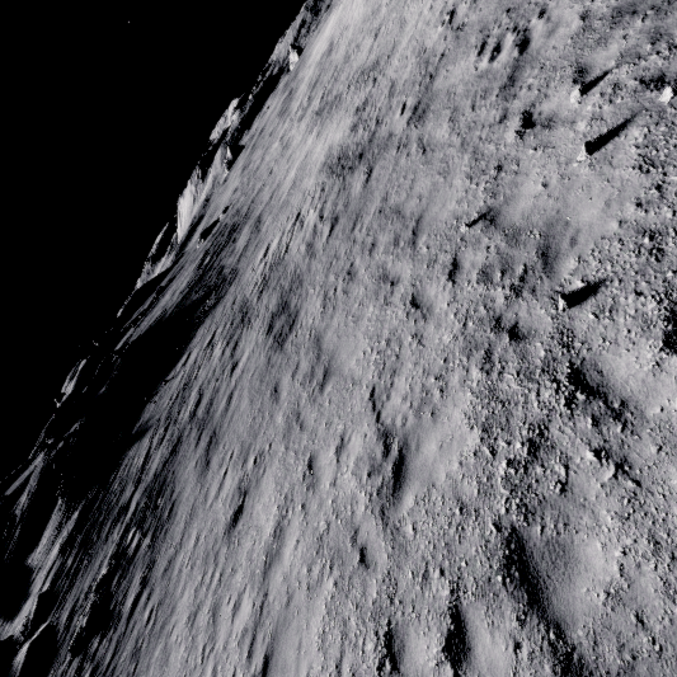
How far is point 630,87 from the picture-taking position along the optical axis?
6.20 meters

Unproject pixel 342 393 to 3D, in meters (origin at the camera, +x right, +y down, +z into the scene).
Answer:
(0.10, 1.24, 9.10)

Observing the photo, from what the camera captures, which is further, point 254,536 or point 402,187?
point 402,187

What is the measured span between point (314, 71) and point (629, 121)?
6112 centimetres

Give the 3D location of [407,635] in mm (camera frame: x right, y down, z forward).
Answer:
(869, 3752, 4976)

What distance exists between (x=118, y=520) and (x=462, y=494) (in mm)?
19064

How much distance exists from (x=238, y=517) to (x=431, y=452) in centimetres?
651

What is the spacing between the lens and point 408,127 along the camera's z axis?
44.2ft

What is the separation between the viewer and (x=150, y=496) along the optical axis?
56.3ft

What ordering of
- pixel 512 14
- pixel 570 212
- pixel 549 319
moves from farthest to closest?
pixel 512 14, pixel 570 212, pixel 549 319

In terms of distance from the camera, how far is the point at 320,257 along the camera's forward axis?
581 inches

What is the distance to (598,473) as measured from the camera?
13.3ft

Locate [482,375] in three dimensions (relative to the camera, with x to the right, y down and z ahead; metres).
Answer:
(2.15, 0.56, 5.97)

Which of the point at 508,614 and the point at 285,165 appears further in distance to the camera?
the point at 285,165

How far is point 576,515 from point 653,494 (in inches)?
29.5

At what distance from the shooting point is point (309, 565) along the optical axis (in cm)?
719

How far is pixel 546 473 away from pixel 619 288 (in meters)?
2.40

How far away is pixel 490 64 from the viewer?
10535mm

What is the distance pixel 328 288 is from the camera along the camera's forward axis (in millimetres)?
12729

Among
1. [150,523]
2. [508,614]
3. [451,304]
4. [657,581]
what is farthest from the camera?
[150,523]

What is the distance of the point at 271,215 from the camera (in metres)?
27.2

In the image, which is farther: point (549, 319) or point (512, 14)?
point (512, 14)

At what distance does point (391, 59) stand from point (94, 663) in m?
26.6
